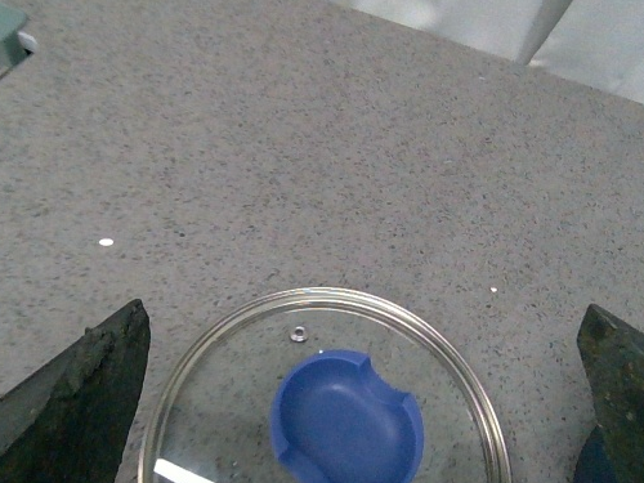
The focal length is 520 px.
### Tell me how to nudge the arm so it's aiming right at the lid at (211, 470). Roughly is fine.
Move 5 cm left and 14 cm down.

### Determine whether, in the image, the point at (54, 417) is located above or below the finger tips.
The point at (54, 417) appears below the finger tips in the image.

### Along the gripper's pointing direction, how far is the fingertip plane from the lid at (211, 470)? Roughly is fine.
About 6 cm, forward only.

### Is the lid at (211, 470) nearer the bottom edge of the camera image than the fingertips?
Yes.

